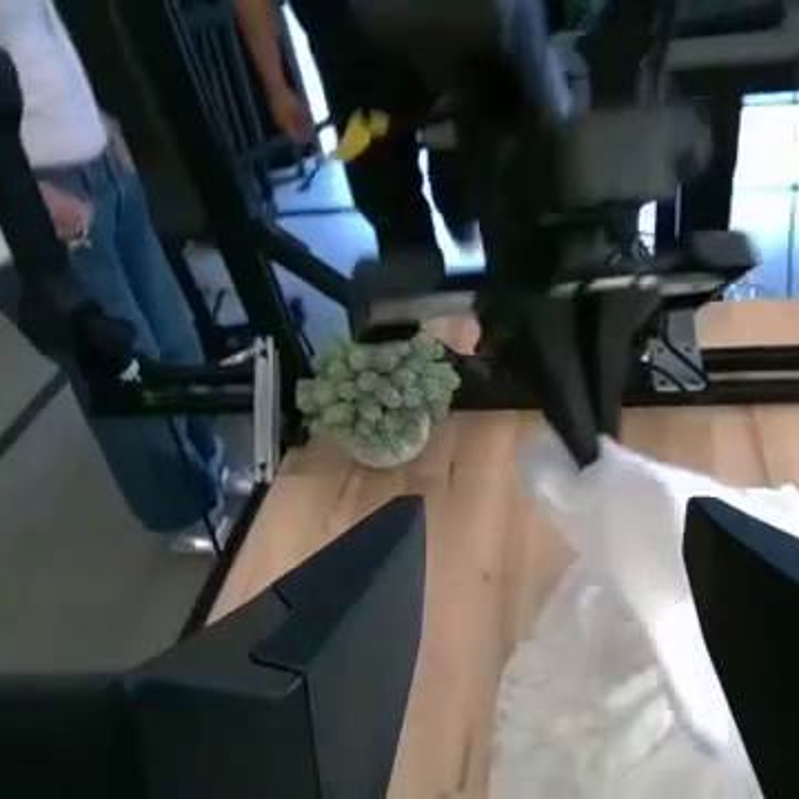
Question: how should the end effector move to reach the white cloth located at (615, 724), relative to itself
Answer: 61 mm to the right, 260 mm down and 223 mm forward

